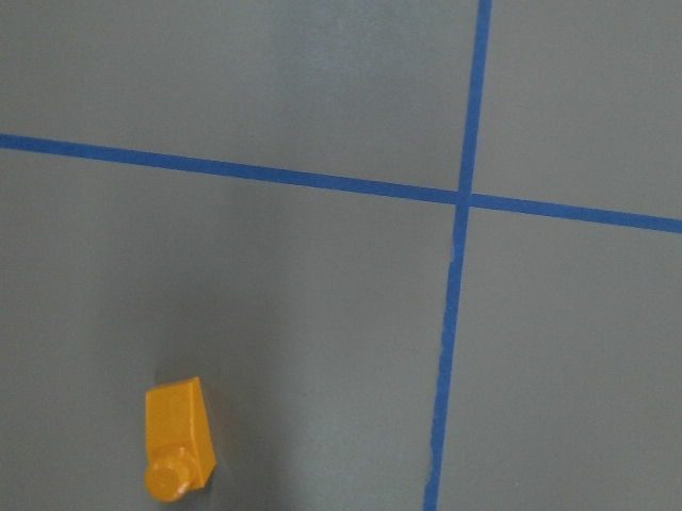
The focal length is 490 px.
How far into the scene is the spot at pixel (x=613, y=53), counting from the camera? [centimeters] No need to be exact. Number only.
37

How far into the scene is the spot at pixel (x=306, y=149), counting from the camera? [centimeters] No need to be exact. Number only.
35

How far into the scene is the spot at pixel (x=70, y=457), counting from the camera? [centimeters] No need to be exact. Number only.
34

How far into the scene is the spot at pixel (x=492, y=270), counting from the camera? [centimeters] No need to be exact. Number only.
36

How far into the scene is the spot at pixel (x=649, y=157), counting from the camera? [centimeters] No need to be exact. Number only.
36

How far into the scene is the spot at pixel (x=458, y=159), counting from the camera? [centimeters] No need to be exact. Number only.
36

